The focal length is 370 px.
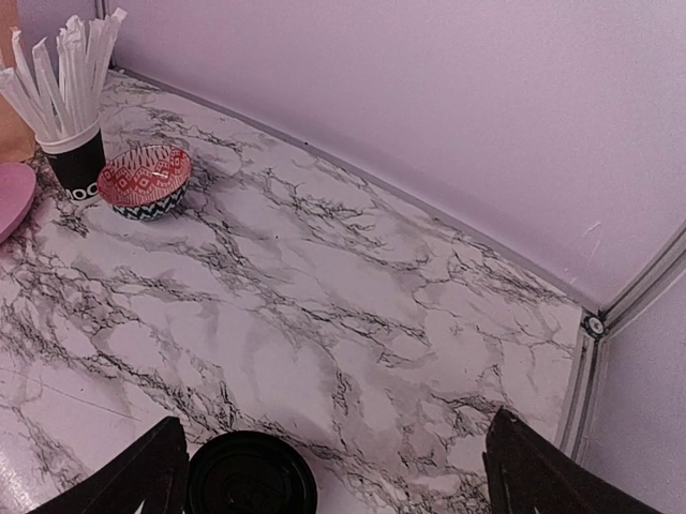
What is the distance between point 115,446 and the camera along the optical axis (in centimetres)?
24.0

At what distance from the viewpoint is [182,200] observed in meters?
0.439

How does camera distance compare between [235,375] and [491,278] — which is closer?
[235,375]

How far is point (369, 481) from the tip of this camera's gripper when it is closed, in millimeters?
211

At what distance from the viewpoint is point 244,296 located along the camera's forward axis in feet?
1.185

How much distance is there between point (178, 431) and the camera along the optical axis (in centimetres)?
8.9

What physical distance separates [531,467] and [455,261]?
380mm

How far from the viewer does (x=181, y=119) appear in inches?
22.50

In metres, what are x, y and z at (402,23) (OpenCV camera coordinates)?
(0.083, -0.281, 0.384)

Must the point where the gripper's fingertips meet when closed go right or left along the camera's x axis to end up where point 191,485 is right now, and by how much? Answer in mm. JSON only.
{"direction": "left", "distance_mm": 101}

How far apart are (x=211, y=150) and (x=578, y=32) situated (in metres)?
0.503

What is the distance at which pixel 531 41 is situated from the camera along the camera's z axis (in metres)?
0.314

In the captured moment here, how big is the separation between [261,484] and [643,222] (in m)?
0.489

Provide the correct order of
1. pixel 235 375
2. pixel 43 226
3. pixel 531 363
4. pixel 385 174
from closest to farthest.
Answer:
pixel 235 375
pixel 531 363
pixel 43 226
pixel 385 174

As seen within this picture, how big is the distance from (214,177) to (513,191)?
39.5 centimetres

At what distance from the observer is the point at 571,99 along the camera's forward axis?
324mm

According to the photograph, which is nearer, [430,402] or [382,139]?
[430,402]

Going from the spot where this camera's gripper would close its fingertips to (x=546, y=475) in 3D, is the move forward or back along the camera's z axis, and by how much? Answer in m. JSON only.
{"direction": "back", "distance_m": 0.032}

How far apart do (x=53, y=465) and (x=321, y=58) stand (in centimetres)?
56.9

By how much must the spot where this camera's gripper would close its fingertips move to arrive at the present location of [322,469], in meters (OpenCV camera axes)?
(-0.011, 0.119, 0.166)

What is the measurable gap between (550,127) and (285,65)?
385 millimetres

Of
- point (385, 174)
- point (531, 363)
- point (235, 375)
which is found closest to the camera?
point (235, 375)

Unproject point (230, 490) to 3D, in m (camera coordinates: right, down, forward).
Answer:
(-0.073, 0.168, 0.219)

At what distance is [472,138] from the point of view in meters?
0.426

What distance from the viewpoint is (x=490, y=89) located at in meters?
0.375

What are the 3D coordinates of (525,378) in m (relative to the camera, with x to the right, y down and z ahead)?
(0.199, 0.129, 0.335)

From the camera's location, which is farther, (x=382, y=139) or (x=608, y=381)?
(x=382, y=139)
